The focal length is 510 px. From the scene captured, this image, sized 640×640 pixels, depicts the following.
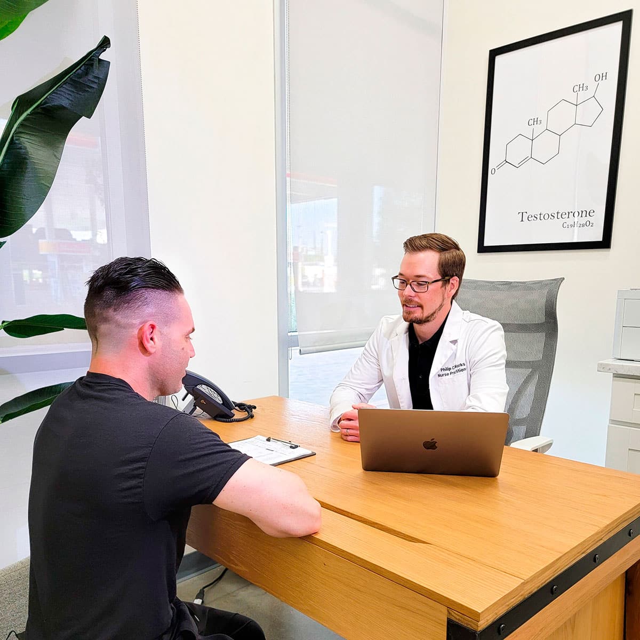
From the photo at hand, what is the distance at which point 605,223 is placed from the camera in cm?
274

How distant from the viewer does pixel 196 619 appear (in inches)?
46.5

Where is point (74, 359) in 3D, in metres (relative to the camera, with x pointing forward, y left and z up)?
(1.98, 0.95, -0.15)

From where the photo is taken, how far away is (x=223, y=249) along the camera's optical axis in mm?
2463

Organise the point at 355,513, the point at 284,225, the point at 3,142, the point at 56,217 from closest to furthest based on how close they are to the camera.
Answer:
the point at 355,513 < the point at 3,142 < the point at 56,217 < the point at 284,225

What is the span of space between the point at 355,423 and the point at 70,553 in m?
0.86

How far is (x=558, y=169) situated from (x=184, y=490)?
2.85 metres

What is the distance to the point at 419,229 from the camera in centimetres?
350

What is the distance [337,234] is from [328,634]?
196 centimetres

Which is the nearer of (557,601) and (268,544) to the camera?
(557,601)

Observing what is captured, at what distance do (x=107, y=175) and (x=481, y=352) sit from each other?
1589 mm

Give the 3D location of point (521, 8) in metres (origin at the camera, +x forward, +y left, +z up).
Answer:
(3.02, -1.19, 1.84)

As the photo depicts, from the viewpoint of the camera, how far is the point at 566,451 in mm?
2975

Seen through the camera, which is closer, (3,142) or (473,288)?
(3,142)

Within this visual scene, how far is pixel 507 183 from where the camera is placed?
3.14m

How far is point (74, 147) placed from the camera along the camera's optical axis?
6.33 feet

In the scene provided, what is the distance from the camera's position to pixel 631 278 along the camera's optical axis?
2.68 meters

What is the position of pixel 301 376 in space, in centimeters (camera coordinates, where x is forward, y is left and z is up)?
(291, 11, -32)

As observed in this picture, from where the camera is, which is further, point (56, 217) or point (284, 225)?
point (284, 225)

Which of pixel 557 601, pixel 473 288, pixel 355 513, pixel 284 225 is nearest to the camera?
pixel 557 601

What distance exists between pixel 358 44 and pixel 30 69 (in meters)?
1.86

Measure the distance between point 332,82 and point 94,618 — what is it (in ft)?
8.93

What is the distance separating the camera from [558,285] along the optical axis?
210cm
